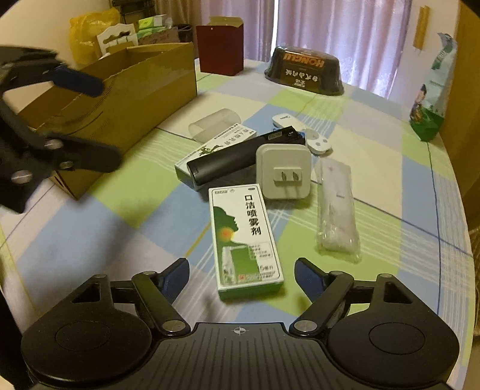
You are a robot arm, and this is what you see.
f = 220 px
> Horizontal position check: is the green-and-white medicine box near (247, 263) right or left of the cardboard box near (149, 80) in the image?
right
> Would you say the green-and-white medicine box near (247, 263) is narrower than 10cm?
yes
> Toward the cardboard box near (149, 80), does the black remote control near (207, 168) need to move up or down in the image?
up
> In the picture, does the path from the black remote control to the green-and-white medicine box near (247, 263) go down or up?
down
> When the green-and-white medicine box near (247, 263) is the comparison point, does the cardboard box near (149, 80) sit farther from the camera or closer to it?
farther
